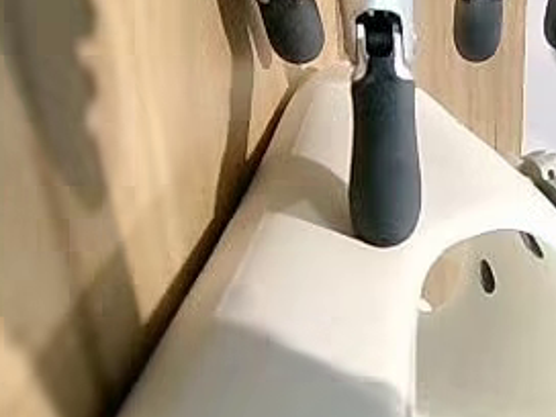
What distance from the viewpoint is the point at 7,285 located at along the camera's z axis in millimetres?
61

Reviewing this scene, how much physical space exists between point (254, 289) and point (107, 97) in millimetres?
31

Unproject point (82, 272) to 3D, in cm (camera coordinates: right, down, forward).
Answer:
(-2.0, 0.7, 7.2)

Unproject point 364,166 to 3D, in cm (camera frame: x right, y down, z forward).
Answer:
(1.4, -0.7, 9.9)

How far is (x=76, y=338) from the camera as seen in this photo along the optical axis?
0.071 m

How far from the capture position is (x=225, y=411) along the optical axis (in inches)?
2.81

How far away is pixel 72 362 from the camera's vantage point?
71mm

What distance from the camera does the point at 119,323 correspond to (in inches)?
3.16

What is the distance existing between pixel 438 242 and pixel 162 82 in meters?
0.049

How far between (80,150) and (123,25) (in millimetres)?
16

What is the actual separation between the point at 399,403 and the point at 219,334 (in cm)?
2.4

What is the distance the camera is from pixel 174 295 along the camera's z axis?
0.095 metres

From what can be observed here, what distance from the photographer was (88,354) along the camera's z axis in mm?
74

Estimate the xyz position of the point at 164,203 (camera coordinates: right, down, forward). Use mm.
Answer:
(-14, -1, 86)

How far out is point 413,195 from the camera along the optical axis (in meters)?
0.098

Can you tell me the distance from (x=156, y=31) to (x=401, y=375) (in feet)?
0.178

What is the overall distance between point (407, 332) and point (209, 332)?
2.7 cm

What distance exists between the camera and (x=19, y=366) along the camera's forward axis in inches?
2.44
